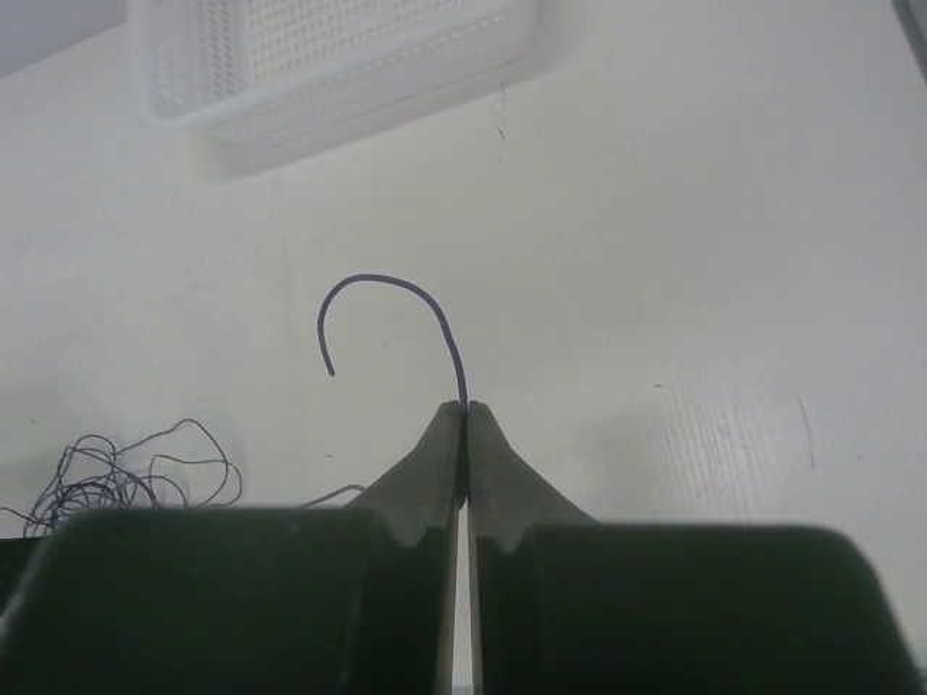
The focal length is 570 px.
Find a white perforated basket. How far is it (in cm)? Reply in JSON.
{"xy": [239, 71], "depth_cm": 56.6}
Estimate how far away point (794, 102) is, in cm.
44.6
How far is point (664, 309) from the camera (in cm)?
43.1
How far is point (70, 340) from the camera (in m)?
0.569
